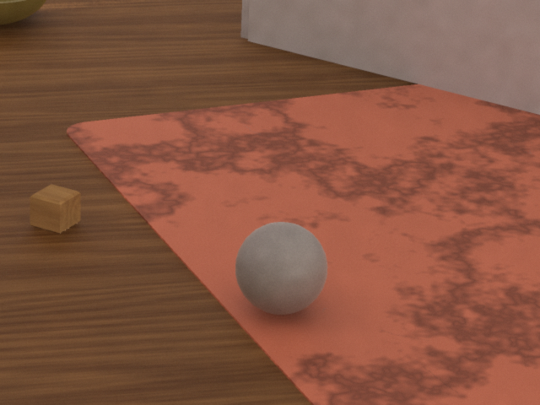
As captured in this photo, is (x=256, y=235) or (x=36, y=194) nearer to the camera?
(x=256, y=235)

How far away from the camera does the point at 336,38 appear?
1.178 metres

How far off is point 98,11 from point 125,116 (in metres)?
0.205

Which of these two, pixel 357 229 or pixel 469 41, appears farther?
pixel 469 41

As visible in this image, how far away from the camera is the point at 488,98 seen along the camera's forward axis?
112.9 cm

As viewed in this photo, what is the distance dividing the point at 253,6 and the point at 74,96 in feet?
0.522

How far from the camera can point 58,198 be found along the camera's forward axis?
0.920 metres

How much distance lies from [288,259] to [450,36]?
0.346 meters

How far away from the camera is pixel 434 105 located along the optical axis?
111.8 cm

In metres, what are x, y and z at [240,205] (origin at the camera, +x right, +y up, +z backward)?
(-0.015, -0.002, -0.965)

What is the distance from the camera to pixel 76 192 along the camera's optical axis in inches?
36.58

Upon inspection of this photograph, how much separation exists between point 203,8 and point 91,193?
341mm

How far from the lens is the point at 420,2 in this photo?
1.134 m

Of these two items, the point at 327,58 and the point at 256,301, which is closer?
the point at 256,301

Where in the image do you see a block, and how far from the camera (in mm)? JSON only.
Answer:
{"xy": [55, 208], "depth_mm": 918}

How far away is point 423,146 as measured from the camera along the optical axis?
41.55 inches

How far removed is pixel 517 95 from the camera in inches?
43.96

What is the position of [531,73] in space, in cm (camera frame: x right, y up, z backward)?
(15.8, 7.8, -110.7)
